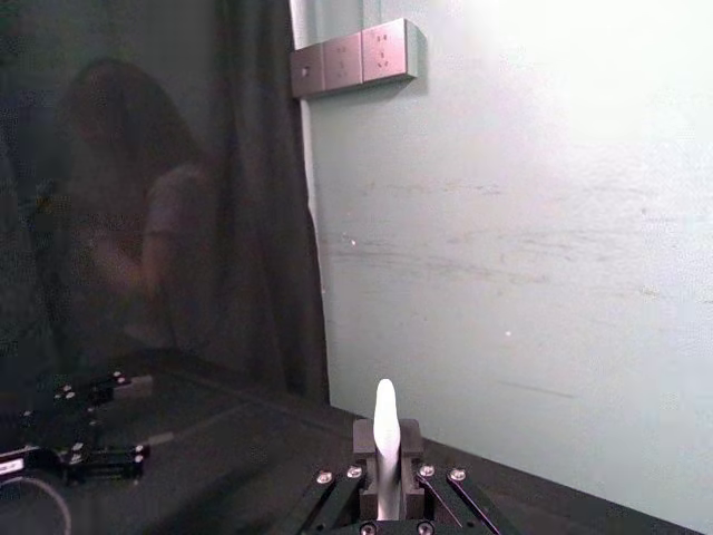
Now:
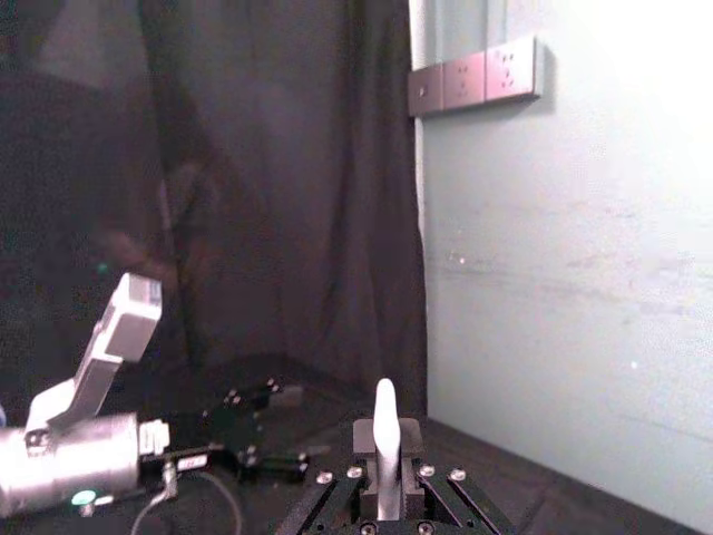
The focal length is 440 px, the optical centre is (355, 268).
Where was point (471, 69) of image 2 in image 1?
[349, 49]
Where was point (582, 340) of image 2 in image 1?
[463, 313]
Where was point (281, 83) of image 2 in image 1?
[149, 58]
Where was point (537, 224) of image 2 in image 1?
[419, 203]
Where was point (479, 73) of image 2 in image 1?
[356, 53]
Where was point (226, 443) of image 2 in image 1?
[47, 442]
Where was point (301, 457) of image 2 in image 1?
[138, 449]
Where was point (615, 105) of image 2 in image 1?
[481, 85]
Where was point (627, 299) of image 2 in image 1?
[500, 271]
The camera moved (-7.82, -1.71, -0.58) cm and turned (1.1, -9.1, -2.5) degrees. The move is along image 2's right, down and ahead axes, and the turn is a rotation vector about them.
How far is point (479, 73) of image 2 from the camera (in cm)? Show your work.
In image 1: (356, 53)
Lens distortion: small
Without the rotation = (356, 53) rotated by (-1.1, 9.1, 2.5) degrees = (435, 62)
Disparity in x = 435 - 479 = -44 px
Pixels from centre = 435 - 355 = 80 px
Depth = (focal length × move right - pixels from centre × move ahead) / disparity = (440 × (-7.82) - 80 × (-0.58)) / (-44) = (-3440.8 - (-46.4)) / (-44) = -3394.4 / (-44) = 77.1 cm
